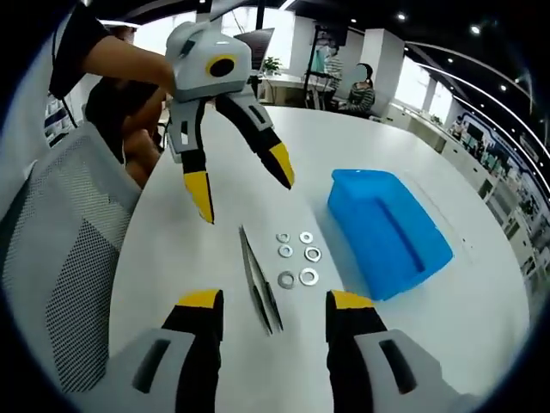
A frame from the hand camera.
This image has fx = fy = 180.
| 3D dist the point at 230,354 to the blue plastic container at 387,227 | 24.8 cm. |
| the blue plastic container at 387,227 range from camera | 22.8 cm. |
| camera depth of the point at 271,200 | 24.5 cm. |
